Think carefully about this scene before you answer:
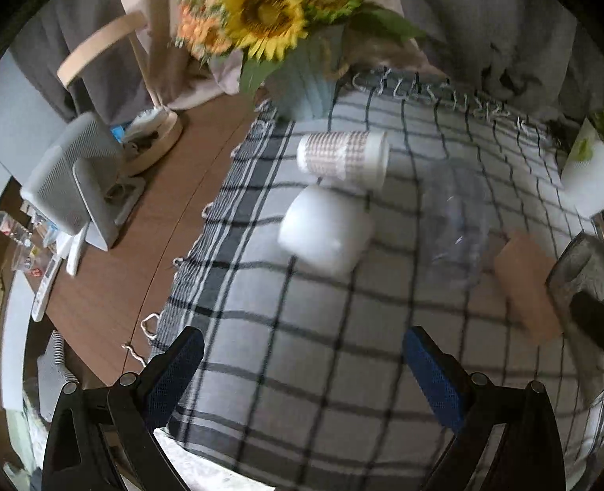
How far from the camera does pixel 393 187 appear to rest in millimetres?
269

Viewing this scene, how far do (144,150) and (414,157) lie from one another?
1.487ft

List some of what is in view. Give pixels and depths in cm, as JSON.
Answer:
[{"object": "smooth wooden worktop", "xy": [149, 244], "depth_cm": 28.9}]

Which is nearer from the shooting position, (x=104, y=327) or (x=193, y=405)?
(x=193, y=405)

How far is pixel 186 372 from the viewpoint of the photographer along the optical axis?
3.25 inches

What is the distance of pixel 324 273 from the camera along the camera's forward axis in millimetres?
230

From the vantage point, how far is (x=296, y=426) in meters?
0.166

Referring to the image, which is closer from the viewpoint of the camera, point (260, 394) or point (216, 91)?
point (260, 394)

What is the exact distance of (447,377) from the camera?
0.211 ft

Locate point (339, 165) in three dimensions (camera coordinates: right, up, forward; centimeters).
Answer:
(3.8, 8.3, 23.9)

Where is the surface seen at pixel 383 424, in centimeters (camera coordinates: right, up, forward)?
(7.0, -15.1, 15.7)

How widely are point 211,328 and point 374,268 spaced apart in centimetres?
17.1

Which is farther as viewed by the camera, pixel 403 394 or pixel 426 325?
pixel 426 325

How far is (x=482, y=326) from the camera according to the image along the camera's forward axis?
7.06 inches

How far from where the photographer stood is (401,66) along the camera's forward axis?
1.124ft

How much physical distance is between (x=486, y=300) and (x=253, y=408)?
9.81 inches

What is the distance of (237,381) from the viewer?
0.629ft

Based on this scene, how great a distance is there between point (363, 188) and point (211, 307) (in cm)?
20.3
